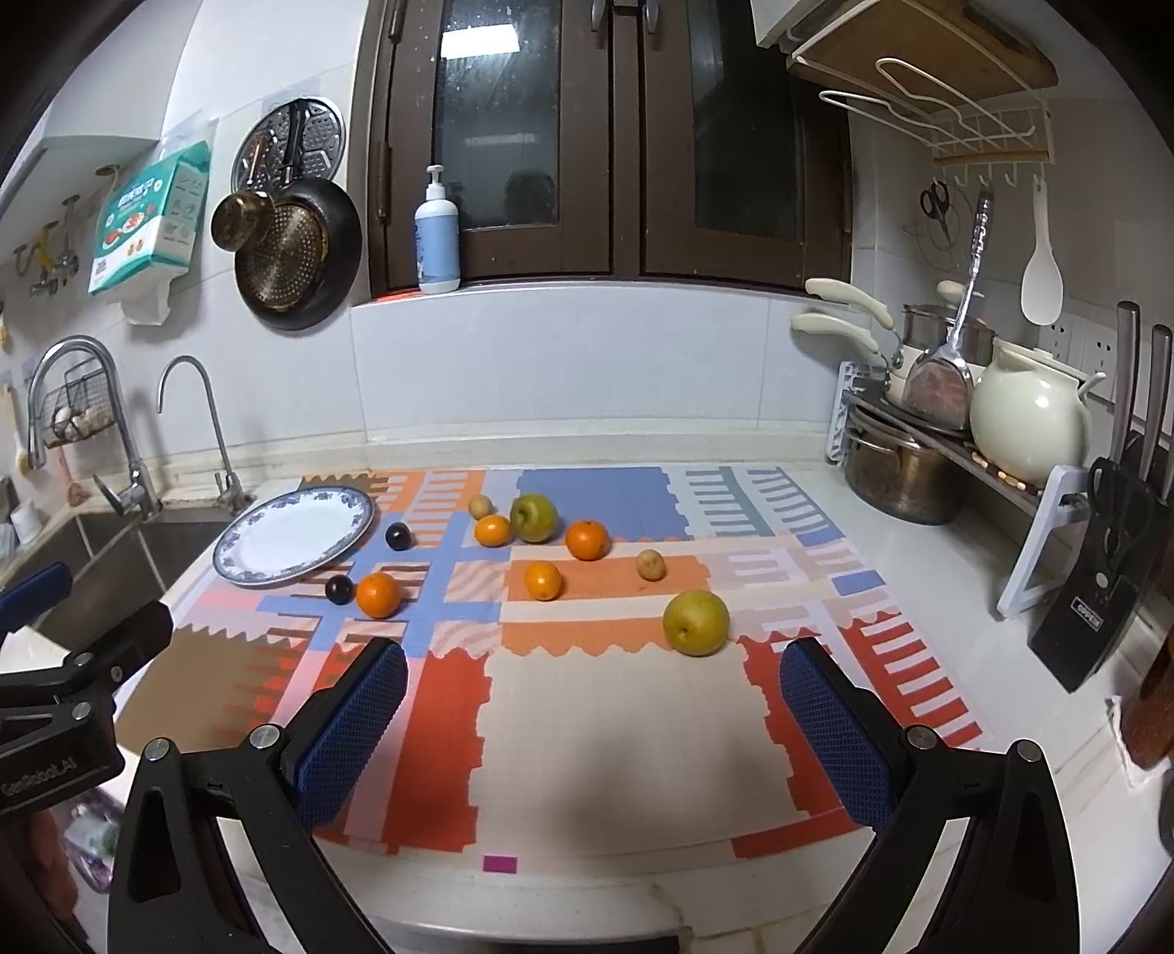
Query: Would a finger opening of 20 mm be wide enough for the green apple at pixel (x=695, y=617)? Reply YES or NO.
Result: NO
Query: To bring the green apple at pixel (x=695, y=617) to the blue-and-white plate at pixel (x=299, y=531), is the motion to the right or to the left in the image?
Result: left
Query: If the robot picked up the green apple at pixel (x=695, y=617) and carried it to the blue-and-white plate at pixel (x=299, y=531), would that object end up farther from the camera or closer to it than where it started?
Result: farther
